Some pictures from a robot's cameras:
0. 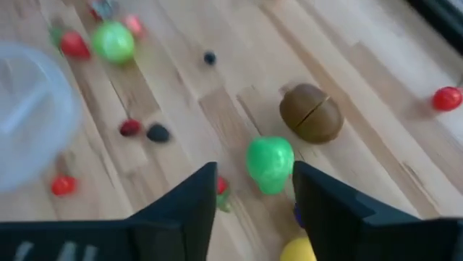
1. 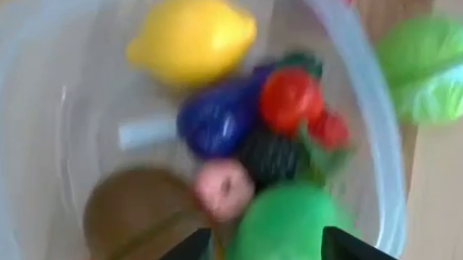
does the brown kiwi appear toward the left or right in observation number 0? right
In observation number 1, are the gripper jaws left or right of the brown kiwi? right
